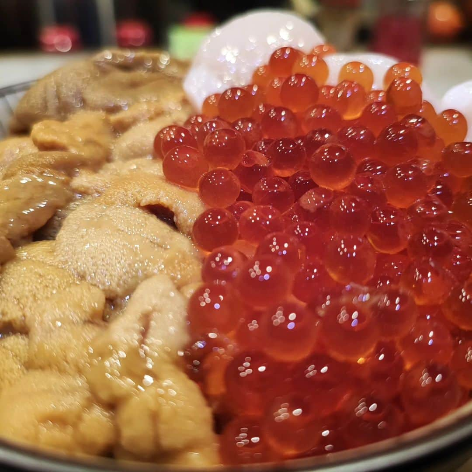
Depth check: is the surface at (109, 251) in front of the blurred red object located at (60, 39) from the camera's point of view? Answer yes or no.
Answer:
Yes.
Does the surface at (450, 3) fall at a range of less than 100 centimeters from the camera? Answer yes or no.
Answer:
Yes.
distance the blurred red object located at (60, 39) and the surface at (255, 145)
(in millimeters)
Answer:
roughly 479 millimeters
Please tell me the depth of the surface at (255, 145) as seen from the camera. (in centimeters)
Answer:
I'd say 36 centimeters.
